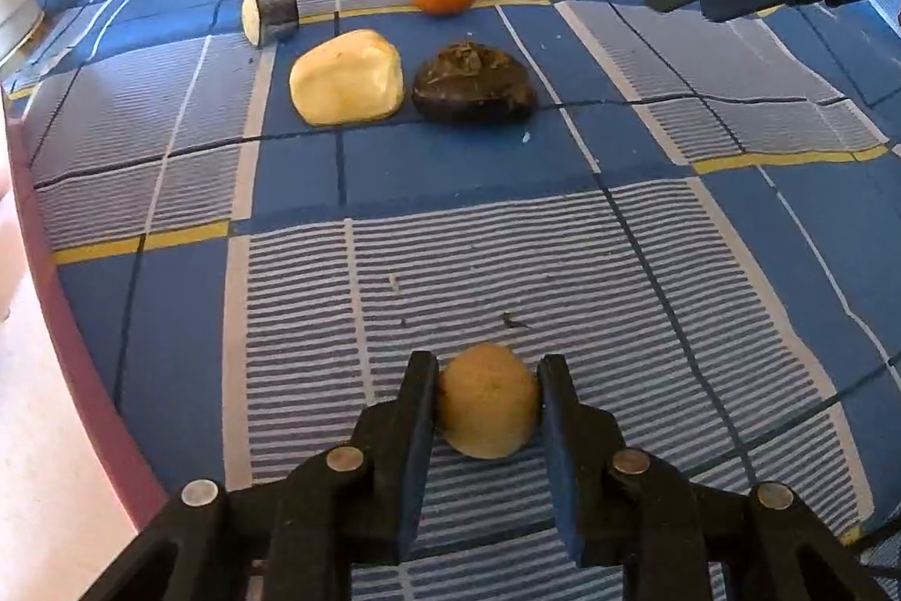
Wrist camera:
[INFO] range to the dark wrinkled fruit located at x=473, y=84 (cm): 17.8
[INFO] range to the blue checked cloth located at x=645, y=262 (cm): 15.5
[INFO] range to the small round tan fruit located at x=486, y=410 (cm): 10.3
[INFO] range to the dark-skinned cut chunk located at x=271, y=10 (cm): 20.9
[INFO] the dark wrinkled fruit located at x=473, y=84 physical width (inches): 1.9
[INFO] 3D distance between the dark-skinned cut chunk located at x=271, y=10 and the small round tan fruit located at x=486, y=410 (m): 0.218
